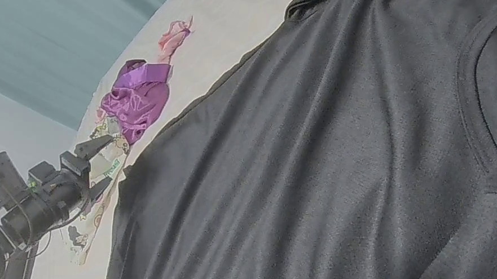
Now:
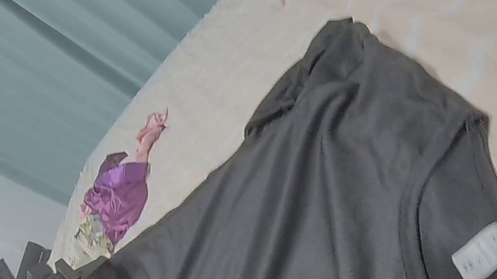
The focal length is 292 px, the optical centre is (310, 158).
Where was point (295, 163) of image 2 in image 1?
[344, 31]
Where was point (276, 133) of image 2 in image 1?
[320, 15]
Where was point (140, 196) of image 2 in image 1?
[161, 95]
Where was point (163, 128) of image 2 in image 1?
[187, 32]
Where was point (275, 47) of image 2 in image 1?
out of view
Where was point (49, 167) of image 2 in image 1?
[62, 90]
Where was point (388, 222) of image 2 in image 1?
[445, 78]
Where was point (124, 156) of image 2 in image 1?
[144, 62]
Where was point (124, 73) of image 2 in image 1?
out of view
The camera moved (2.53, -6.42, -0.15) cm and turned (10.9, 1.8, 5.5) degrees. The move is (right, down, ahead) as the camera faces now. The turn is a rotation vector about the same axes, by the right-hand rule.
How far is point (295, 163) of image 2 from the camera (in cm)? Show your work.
Match in image 1: (344, 31)
Lens distortion: too large to triangulate
Depth ~ 24.5 cm
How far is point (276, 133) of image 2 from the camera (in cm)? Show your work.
Match in image 1: (320, 15)
Lens distortion: too large to triangulate
Depth ~ 29.8 cm
